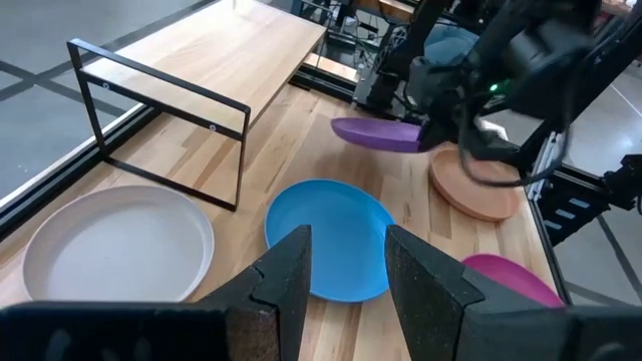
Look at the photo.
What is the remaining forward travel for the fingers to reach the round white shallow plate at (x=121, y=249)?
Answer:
233mm
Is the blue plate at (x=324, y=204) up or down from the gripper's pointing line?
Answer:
down
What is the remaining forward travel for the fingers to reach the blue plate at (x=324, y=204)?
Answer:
367mm
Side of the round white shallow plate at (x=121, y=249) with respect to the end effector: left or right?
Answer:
left
